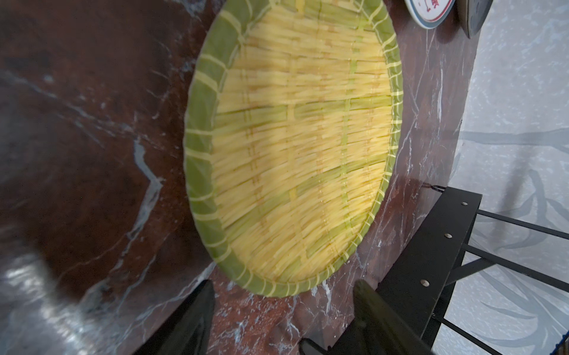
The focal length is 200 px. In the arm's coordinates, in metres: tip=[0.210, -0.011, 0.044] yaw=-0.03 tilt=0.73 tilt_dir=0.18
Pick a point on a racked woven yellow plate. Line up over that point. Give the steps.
Racked woven yellow plate: pixel (291, 139)
Where the gripper would land: (262, 268)
Gap right in the image: about 0.029 m
Gap up in the image: about 0.061 m
Image right, in the arm's axes = (cos(yaw), sin(yaw)) = (cos(-0.03), sin(-0.03)) = (1.000, -0.030)
Image up, in the arm's axes = (-sin(yaw), cos(yaw)) = (0.030, 1.000)
Move = gap right * image right + gap up * image up = 0.029 * (1.000, -0.030) + 0.061 * (0.030, 1.000) = (0.031, 0.060) m
New position = tip + move = (0.210, -0.011) + (0.031, 0.060) = (0.241, 0.049) m
Length of the move = sqrt(0.031^2 + 0.060^2) = 0.068 m
Lined up already (within 0.02 m)? 0.068 >= 0.02, so no
